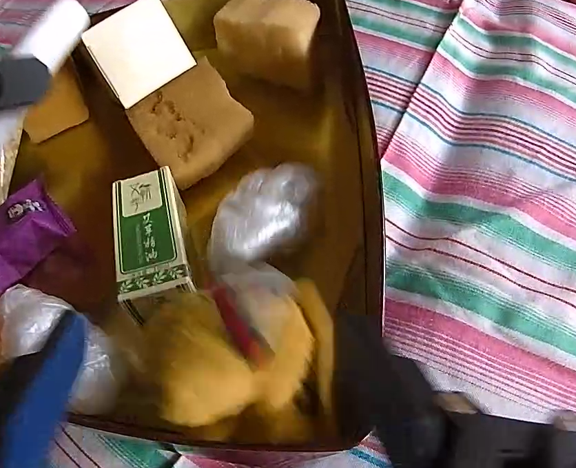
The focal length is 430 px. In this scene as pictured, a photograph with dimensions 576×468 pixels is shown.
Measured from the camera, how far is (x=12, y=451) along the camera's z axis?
0.058 meters

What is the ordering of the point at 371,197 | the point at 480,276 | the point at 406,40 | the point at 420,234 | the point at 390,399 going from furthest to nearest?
1. the point at 406,40
2. the point at 420,234
3. the point at 480,276
4. the point at 371,197
5. the point at 390,399

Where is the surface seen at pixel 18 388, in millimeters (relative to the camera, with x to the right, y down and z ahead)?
(-54, 34, 71)

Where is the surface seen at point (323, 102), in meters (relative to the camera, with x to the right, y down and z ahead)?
(0.024, -0.082, 0.258)

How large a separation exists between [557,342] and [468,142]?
128 mm

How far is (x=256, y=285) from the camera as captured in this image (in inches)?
5.47

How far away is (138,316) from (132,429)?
0.185ft

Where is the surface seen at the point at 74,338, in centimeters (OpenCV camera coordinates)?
(-5.3, 2.8, 9.5)

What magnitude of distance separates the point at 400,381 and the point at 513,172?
0.180 metres

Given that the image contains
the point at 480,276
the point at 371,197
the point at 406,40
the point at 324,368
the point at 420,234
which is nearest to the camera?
the point at 324,368

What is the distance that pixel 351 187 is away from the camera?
22.2cm

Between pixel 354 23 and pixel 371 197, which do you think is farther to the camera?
pixel 354 23

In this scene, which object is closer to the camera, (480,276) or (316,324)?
(316,324)

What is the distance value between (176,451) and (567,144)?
0.274 m

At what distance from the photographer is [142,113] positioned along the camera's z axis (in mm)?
229

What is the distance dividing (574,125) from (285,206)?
8.44 inches

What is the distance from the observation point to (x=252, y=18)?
0.742 feet

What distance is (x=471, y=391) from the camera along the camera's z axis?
16.2 centimetres

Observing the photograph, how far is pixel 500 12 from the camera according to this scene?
31.2 cm

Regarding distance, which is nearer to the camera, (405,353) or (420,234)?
(405,353)

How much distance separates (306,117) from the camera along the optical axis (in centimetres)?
25.4

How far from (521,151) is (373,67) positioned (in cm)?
11.5

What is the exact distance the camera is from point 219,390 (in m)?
0.122
